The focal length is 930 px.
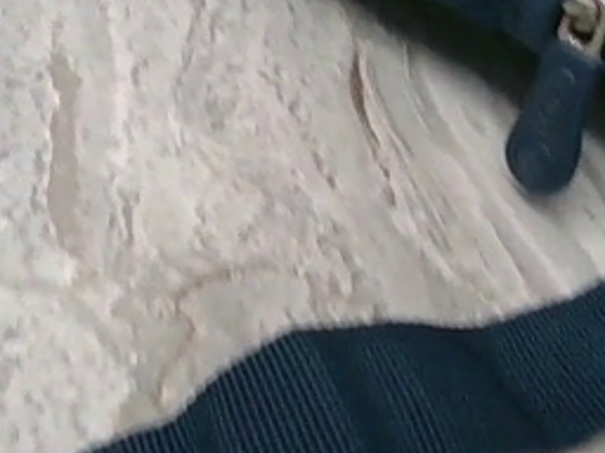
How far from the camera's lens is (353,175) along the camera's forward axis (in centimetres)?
16.9

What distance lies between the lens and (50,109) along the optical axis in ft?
0.556

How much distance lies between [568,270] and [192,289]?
6.6 cm

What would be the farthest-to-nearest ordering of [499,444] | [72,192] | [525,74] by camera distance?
[525,74], [72,192], [499,444]

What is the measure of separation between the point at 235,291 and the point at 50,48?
0.064 m

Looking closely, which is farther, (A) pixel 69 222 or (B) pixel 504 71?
(B) pixel 504 71

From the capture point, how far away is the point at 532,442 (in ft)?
0.451

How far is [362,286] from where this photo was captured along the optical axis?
155mm

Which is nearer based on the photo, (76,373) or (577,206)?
(76,373)

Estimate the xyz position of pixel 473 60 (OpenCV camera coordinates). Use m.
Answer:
(0.036, -0.035, 0.192)

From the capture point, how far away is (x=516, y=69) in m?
0.191

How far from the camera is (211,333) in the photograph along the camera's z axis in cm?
14.7

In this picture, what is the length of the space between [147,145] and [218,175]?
0.046 ft

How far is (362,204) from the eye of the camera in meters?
0.166

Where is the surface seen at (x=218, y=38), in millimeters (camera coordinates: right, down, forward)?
(-17, -38, 186)

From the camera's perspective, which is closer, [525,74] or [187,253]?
[187,253]

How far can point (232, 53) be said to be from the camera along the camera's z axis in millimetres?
184

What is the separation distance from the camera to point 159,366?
5.62 inches

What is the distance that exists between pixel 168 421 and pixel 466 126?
86 millimetres

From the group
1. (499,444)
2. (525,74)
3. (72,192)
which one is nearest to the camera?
(499,444)

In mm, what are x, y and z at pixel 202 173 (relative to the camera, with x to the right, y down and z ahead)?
(-18, -10, 165)

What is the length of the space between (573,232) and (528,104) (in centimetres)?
2.7

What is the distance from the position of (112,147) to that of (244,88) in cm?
2.9
